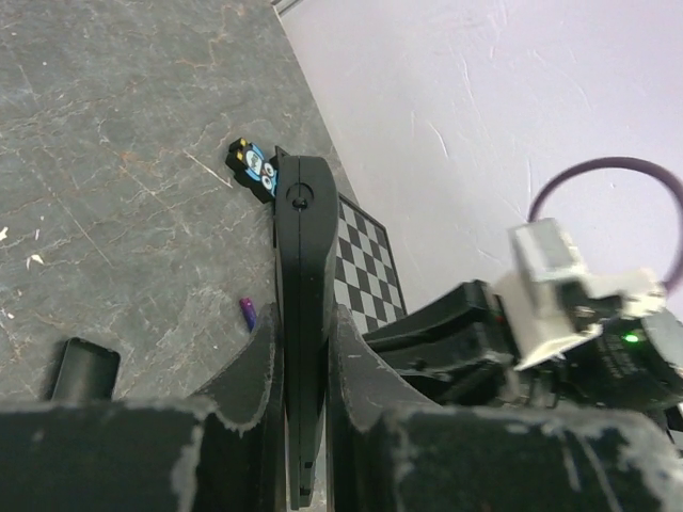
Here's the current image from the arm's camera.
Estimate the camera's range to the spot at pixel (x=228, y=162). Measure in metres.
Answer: Around 0.507 metres
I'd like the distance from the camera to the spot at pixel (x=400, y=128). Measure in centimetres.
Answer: Around 80.3 centimetres
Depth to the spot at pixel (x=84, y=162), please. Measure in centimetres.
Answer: Around 34.4 centimetres
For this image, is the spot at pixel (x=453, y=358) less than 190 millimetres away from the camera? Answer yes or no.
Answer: No
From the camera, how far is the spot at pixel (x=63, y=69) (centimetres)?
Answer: Around 35.6 centimetres
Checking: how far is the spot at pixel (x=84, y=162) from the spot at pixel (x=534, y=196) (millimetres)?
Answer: Around 641 millimetres
